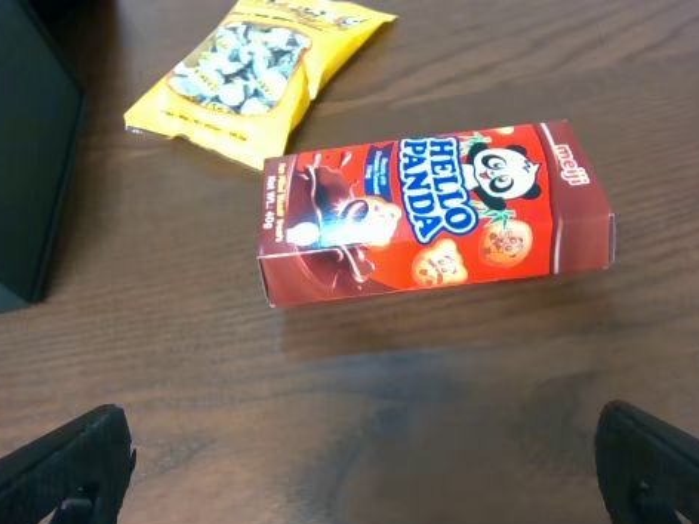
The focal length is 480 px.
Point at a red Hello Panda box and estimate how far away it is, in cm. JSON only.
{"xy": [464, 207], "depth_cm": 19.1}
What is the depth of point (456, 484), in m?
0.176
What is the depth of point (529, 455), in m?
0.178
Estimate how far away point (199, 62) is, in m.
0.296
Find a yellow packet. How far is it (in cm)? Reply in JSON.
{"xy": [230, 101], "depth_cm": 27.9}
